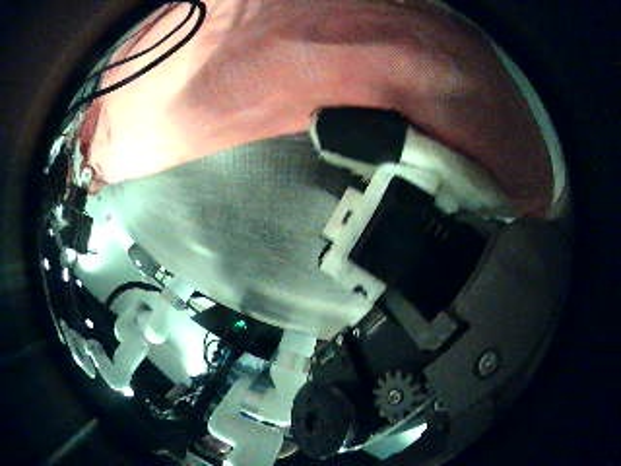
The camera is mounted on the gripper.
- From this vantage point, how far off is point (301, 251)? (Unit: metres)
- The depth is 0.092 metres.
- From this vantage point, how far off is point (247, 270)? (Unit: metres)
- The depth is 0.132 metres.
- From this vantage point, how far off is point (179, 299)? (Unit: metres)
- The depth is 0.385 metres.
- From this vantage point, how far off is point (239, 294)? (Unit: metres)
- The depth is 0.188 metres.
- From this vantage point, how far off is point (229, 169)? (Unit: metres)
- The depth is 0.068 metres.
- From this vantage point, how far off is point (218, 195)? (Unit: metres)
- The depth is 0.081 metres.
